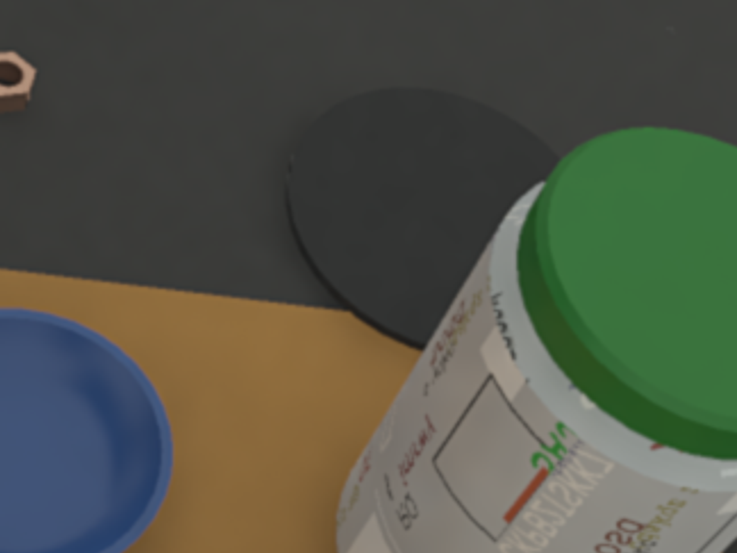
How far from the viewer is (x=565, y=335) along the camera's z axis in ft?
1.131

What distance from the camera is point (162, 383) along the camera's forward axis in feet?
1.552

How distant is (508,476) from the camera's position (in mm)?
372

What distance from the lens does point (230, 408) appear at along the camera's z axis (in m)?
0.475

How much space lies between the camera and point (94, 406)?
0.456 meters

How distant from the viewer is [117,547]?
42.3cm

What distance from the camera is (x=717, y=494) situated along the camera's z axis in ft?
1.162
